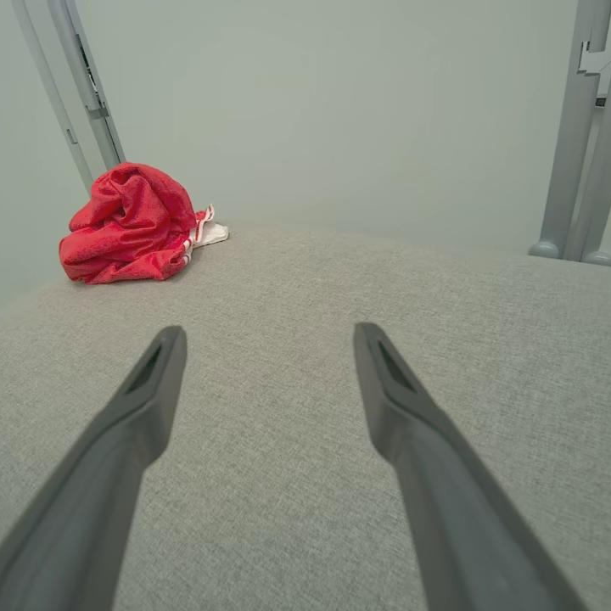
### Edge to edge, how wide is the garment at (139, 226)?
roughly 0.162 meters

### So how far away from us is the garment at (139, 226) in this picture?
Somewhere near 0.469 meters.

